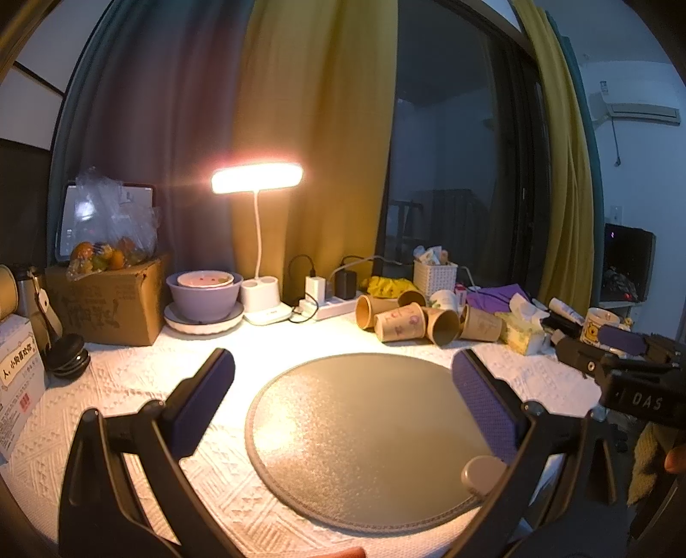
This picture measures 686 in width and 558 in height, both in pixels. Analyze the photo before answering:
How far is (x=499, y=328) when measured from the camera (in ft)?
1.461

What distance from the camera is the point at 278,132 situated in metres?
0.477

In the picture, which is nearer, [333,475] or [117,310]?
[333,475]

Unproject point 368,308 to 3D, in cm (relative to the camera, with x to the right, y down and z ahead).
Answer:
(5.7, 6.4, 55.0)

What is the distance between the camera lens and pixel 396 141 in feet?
2.670

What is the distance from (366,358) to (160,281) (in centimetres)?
41.4

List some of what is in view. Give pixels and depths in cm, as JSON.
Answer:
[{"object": "round grey mat", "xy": [365, 429], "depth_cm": 25.5}, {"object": "lit desk lamp", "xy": [257, 180], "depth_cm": 39.8}, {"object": "purple bowl", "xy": [204, 296], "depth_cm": 42.9}, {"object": "power strip", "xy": [326, 305], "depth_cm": 59.5}]

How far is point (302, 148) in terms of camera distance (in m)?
0.526

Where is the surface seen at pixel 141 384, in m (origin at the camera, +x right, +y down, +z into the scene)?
(-0.270, 0.144, 0.259)

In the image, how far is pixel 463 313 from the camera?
48.8 cm

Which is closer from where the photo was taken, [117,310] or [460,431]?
[460,431]

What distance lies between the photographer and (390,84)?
0.509 m

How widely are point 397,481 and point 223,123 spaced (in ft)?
2.060

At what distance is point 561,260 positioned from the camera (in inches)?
34.53

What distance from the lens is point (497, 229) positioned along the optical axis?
112.9cm

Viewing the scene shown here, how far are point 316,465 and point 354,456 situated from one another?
3.9 cm

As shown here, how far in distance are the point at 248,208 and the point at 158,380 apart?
1.224 ft
